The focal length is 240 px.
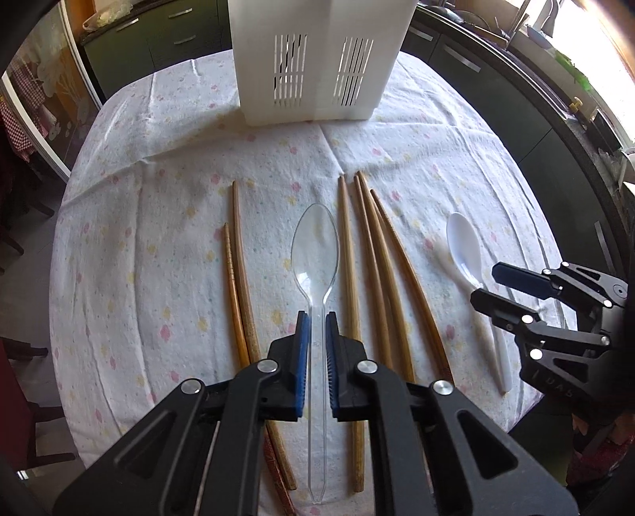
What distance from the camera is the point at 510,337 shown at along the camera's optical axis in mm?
160

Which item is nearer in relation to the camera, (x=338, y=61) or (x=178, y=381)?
(x=178, y=381)

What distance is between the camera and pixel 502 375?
0.485ft

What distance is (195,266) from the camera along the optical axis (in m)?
0.155

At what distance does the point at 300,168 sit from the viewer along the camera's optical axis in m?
0.190

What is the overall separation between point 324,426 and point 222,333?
0.088 metres

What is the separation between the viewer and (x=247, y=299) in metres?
0.150

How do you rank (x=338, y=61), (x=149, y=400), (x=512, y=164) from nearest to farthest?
1. (x=149, y=400)
2. (x=338, y=61)
3. (x=512, y=164)

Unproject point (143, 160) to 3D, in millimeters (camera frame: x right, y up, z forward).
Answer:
(-169, 98, 181)

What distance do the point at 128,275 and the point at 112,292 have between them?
0.069 feet

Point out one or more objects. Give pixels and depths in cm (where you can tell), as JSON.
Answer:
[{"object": "clear plastic spoon", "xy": [316, 246]}, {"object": "white slotted holder", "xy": [318, 60], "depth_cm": 14.6}, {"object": "flowered tablecloth", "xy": [159, 238], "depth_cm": 15.8}]

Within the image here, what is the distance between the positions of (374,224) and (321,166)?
66 millimetres

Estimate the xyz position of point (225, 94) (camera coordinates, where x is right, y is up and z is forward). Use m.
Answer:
(-0.105, 0.193, 0.223)

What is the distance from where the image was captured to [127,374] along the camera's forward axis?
4.79 inches

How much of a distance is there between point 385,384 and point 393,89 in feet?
1.125

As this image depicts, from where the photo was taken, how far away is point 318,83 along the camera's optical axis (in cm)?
17.0

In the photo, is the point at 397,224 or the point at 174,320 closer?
the point at 174,320

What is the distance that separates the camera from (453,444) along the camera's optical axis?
4.0cm
